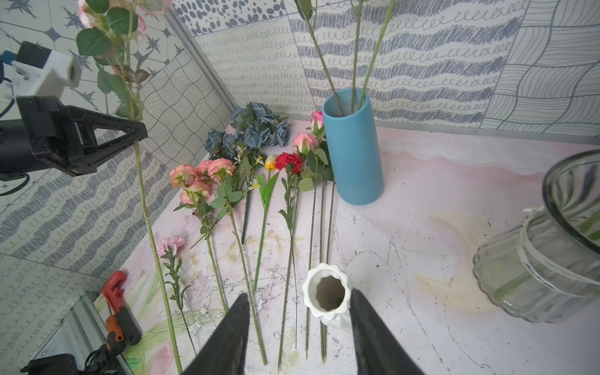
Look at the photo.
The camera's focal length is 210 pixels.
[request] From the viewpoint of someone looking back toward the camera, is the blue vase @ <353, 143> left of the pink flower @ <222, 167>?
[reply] Yes
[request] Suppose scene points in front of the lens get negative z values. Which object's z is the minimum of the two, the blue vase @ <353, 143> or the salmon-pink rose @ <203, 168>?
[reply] The salmon-pink rose
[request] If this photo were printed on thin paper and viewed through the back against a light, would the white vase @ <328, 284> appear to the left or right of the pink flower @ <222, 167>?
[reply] Left
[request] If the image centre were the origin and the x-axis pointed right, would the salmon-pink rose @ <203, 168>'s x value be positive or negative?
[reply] Negative
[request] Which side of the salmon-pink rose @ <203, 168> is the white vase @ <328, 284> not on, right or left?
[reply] Left
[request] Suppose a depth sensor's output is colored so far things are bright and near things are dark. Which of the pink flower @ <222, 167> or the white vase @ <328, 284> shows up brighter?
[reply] The pink flower
